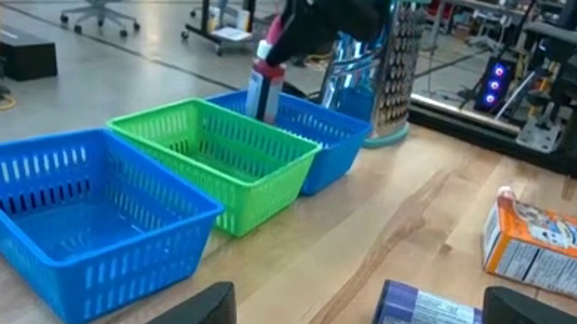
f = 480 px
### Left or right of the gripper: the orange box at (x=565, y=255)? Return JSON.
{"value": "right"}

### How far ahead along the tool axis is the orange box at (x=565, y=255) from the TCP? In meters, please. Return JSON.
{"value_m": 0.300}

